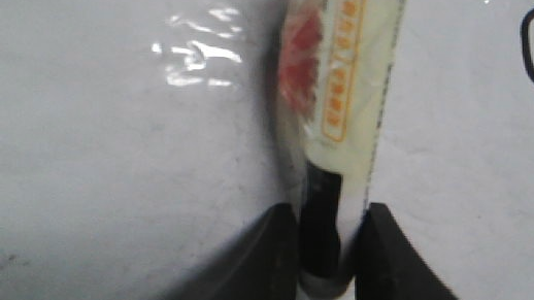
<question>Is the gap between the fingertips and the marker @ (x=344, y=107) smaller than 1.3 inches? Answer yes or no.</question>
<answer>no</answer>
